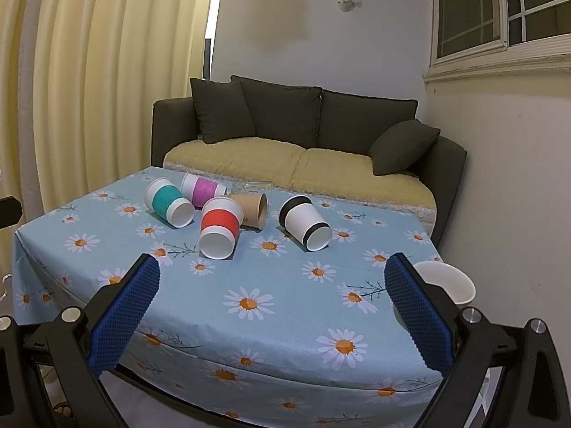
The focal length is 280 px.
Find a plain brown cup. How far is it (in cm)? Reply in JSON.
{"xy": [252, 209], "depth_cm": 50.8}
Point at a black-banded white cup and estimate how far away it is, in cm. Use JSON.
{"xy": [305, 223], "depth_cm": 47.8}
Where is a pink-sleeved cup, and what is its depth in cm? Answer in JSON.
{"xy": [202, 189], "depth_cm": 56.8}
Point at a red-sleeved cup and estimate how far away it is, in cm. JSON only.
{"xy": [219, 227], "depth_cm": 41.4}
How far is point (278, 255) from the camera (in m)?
0.458
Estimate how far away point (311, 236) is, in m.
0.463
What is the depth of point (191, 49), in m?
1.667
